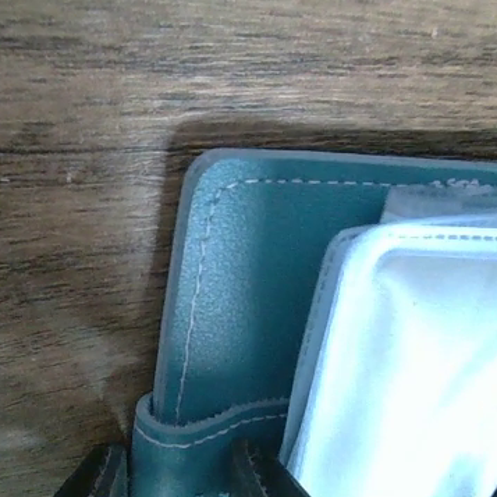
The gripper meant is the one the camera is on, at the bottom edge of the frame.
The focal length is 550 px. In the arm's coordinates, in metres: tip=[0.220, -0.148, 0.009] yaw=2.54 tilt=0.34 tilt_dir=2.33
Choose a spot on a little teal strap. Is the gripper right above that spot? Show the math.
Little teal strap: pixel (178, 461)
Spot straight below the gripper: (180, 476)
Offset right in the image ≈ -0.001 m
Offset up in the image ≈ 0.009 m
Image right, in the arm's axes = (cos(yaw), sin(yaw)) = (cos(2.54), sin(2.54)) = (-0.824, 0.566)
Image up, in the arm's axes = (-sin(yaw), cos(yaw)) = (-0.566, -0.824)
Move = offset right × image right + offset up × image up = -0.001 × (-0.824, 0.566) + 0.009 × (-0.566, -0.824) = (-0.004, -0.008) m
New position = tip + move = (0.220, -0.148) + (-0.004, -0.008) = (0.216, -0.156) m
Distance to move = √((-0.004)² + (-0.008)²) = 0.009 m
Lined up (within 0.02 m)? 0.009 < 0.02, so yes
